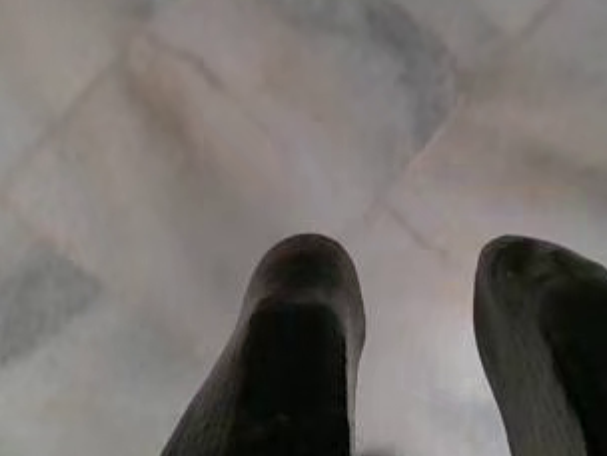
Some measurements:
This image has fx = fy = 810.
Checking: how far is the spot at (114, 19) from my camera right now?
0.771 m
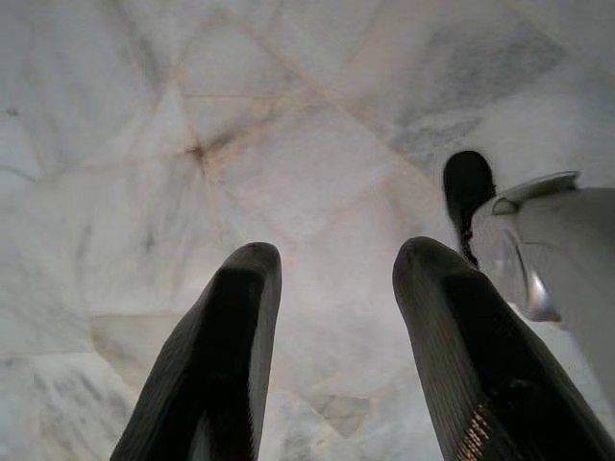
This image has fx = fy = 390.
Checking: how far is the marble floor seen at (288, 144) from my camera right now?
0.687 m
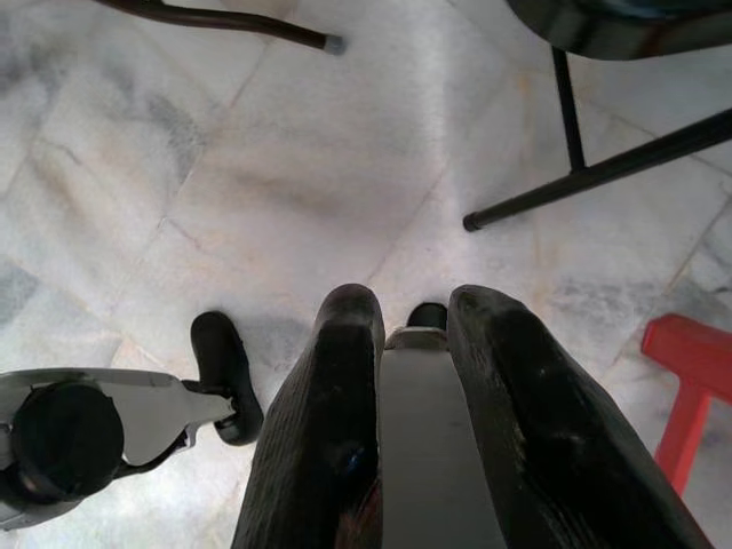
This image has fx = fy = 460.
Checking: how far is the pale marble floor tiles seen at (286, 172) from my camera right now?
0.679 m
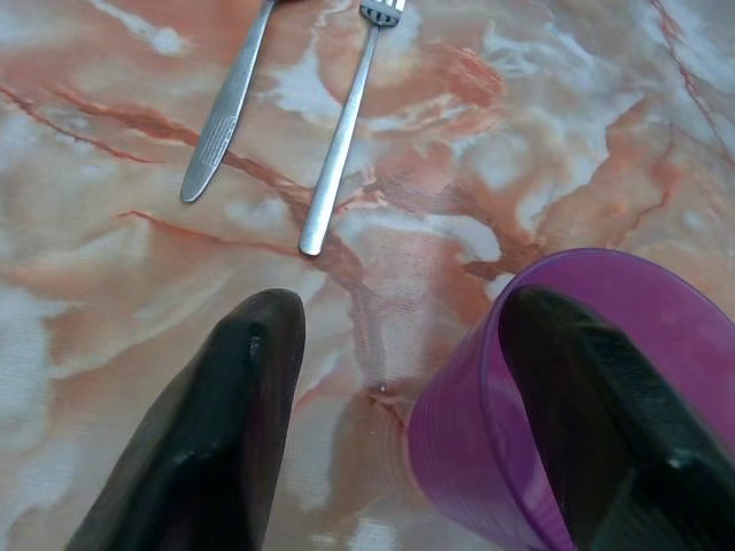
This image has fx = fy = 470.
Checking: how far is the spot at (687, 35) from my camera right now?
0.354 m
